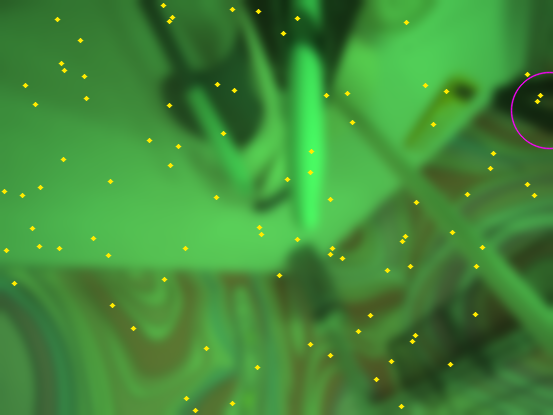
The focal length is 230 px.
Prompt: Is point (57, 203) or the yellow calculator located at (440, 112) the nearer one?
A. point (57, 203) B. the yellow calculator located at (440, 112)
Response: A

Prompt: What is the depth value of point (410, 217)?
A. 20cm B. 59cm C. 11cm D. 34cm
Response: B

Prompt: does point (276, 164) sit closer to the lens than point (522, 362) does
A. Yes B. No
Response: A

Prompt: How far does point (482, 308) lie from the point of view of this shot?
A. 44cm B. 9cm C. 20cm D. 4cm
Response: A

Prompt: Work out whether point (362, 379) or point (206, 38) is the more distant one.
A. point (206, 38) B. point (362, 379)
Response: B

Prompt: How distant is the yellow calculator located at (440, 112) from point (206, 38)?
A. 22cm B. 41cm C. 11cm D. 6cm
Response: B

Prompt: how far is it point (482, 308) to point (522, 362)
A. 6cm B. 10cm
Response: B

